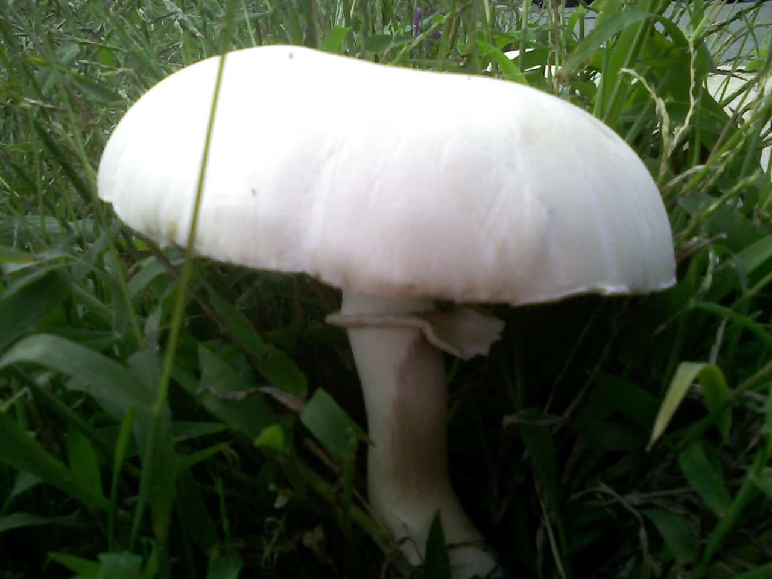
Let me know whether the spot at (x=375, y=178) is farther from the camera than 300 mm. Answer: no
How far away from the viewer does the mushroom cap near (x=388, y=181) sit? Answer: Close to 170 mm.
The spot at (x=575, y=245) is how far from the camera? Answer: That's 175 mm.
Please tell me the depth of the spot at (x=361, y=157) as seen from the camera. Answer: 173 mm or so.
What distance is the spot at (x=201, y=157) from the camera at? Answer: 180 mm or so.
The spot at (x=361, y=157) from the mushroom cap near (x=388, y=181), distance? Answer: 8 mm or so.
